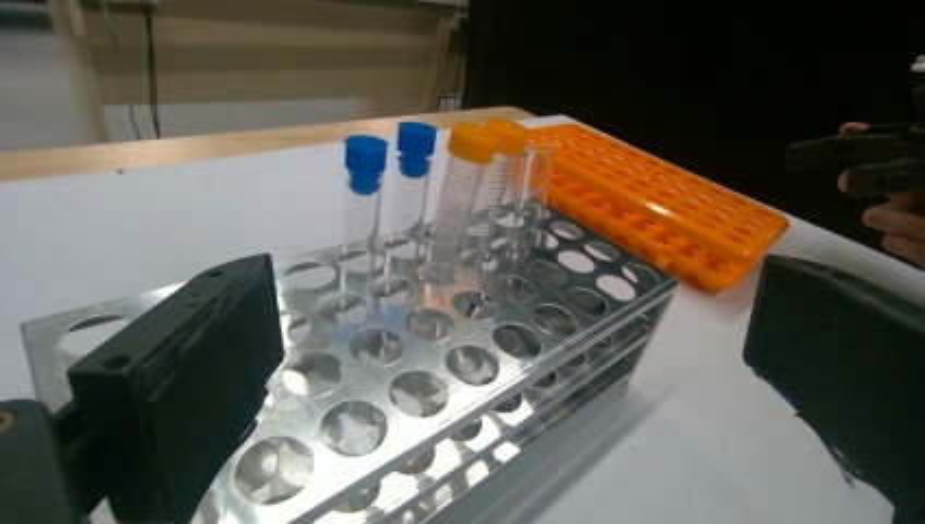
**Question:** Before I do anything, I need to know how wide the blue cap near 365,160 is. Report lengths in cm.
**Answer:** Best guess: 1.5cm.

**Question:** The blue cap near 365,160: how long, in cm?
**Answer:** That's around 2.1cm.

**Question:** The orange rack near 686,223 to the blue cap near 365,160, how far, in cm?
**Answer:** Roughly 28.7cm.

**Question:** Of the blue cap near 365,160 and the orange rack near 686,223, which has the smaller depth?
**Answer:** The blue cap.

